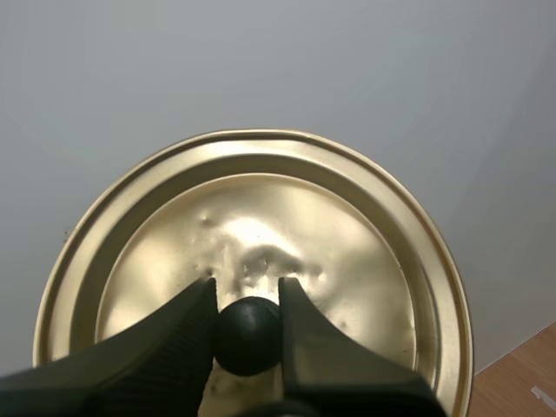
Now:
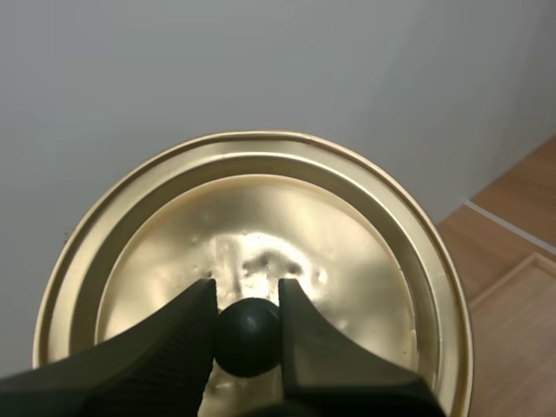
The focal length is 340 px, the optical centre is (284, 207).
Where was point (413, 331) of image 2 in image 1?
moved
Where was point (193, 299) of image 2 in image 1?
on the gripper
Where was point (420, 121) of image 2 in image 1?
[510, 222]
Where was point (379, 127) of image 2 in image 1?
[465, 229]
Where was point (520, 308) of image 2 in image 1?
out of view
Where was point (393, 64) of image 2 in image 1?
[478, 171]
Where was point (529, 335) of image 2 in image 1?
out of view
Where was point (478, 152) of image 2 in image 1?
out of view
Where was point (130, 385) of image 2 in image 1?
on the gripper
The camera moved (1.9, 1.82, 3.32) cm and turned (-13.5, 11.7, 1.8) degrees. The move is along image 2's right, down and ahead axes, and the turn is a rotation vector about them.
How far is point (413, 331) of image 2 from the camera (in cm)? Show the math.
Match in image 1: it moved, so can't triangulate
Depth: about 13.8 cm
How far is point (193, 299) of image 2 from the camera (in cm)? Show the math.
Match in image 1: it moves with the camera, so can't triangulate
Depth: about 10.0 cm
